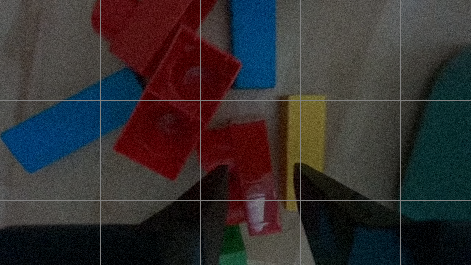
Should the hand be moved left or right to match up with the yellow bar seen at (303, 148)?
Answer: right
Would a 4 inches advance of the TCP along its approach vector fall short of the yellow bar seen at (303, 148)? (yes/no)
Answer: No.
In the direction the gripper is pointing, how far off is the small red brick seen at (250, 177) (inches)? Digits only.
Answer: 0.5
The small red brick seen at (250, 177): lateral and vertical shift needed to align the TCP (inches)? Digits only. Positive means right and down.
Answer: (-0.1, 0.4)
